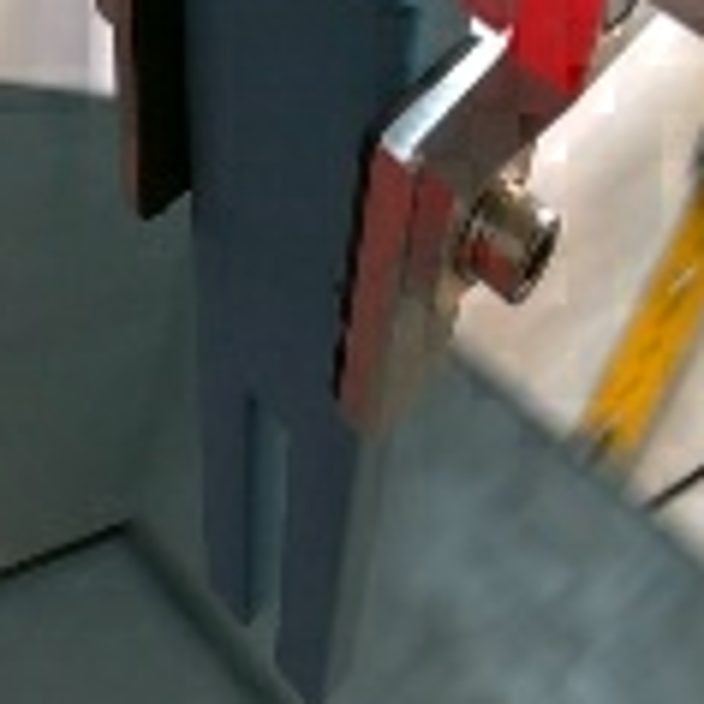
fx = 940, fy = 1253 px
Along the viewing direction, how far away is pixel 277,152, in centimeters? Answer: about 14 cm
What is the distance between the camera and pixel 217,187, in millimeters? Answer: about 155 mm
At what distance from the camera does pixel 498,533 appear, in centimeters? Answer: about 56 cm
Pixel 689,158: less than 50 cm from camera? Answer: no
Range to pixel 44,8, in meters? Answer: about 0.89 m
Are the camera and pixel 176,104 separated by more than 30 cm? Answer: no
